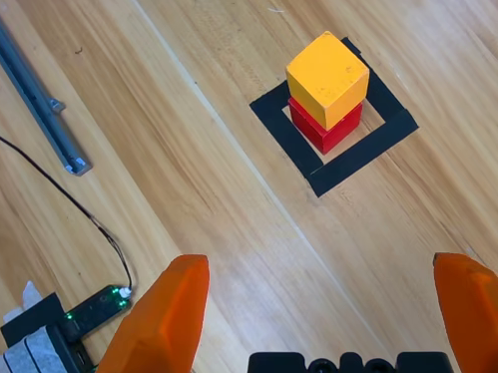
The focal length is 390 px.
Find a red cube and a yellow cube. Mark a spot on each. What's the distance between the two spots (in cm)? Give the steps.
Red cube: pixel (324, 140), depth ≈ 29.9 cm
Yellow cube: pixel (327, 78), depth ≈ 25.0 cm
Difference in the image plane ≈ 2.7 cm
Depth difference = 29.9 − 25.0 = 4.9 cm
Total distance = √(difference in the image plane² + depth difference²) = √(2.7² + 4.9²) = 5.6 cm
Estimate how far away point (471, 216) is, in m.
0.313
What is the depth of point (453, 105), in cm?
32.3
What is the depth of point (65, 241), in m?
0.333
